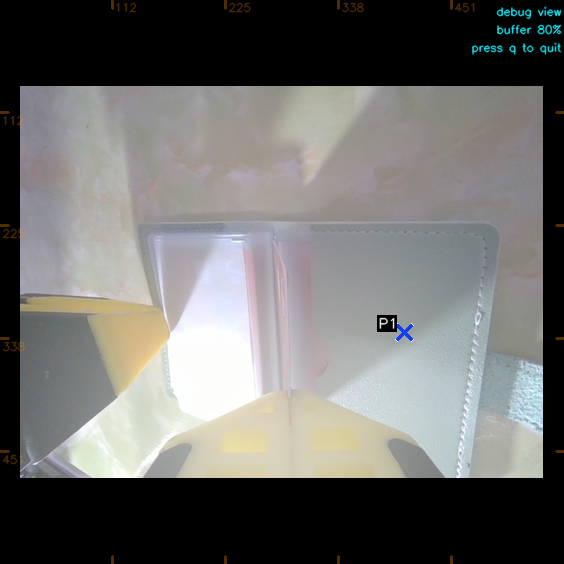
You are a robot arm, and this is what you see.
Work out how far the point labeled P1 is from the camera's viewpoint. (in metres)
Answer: 0.109 meters
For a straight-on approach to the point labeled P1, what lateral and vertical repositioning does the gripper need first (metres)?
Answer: right 0.040 meters, up 0.011 meters
